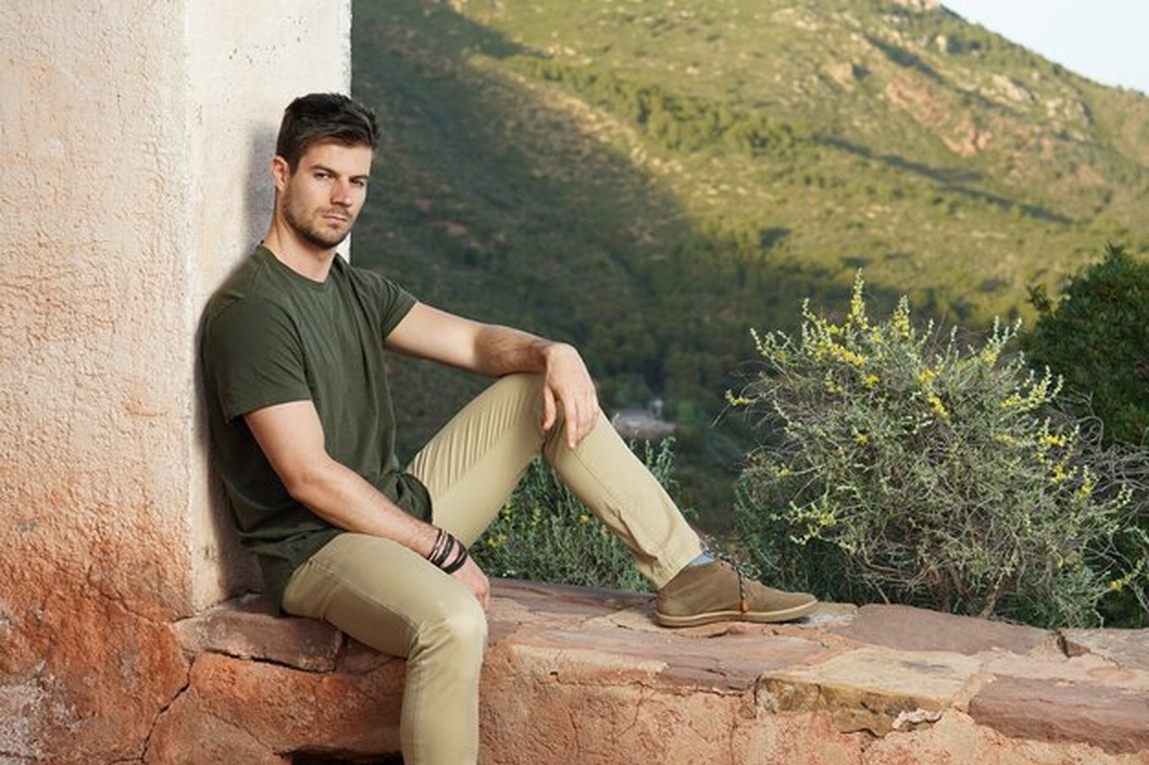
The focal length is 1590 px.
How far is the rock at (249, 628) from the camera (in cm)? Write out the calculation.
Edge pixels: (177, 622), (341, 650)
True span ≈ 35.7 cm
Apparent span = √((341 − 177)² + (650 − 622)²) = 166 px
Depth = focal length × true span / apparent span = 1590 × 35.7 / 166 = 341.9 cm
